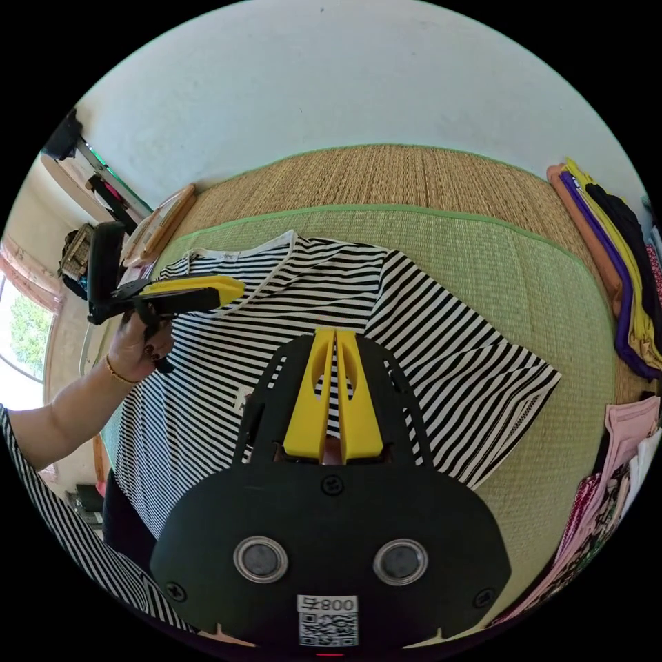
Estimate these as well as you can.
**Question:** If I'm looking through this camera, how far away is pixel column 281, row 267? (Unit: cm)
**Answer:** approximately 24.1 cm

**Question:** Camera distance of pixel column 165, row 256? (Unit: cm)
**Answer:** approximately 42.4 cm

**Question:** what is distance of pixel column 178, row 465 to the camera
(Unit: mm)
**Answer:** approximately 196 mm

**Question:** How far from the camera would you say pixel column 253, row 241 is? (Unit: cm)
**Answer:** approximately 29.2 cm

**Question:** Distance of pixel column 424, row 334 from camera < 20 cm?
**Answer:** yes

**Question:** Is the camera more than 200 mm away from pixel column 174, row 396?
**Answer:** yes

